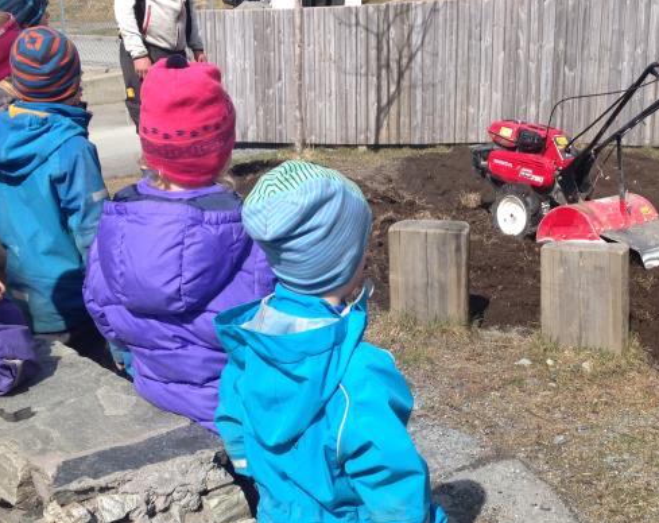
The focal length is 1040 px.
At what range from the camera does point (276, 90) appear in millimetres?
12591

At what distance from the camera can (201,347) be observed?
310 cm

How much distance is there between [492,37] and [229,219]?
922 centimetres

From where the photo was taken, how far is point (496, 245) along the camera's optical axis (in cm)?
735

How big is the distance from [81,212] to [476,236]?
4.27 m

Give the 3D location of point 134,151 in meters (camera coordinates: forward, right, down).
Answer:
(12.08, -2.21, -1.25)

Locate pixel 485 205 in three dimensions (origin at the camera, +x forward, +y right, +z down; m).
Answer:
(8.71, 1.33, -0.47)

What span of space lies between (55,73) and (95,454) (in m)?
1.69

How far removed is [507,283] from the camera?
6.61m

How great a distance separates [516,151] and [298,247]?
17.8ft

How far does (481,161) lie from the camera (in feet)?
26.4

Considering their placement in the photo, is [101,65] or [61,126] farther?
[101,65]

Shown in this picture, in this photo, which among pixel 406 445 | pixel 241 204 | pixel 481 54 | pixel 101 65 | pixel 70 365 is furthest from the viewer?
pixel 101 65

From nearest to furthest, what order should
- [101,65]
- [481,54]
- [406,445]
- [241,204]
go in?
[406,445], [241,204], [481,54], [101,65]

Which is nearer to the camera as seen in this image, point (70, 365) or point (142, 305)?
point (142, 305)

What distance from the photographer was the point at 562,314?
5.52 m

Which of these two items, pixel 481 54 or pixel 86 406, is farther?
pixel 481 54

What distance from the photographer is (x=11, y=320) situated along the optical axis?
3.49 m

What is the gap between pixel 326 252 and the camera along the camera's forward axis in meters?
2.45

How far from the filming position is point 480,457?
4.60 metres

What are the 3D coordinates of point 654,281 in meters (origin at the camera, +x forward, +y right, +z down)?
(6.28, 2.01, 0.12)

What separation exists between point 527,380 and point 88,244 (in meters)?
2.43

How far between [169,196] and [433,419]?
2.36 m
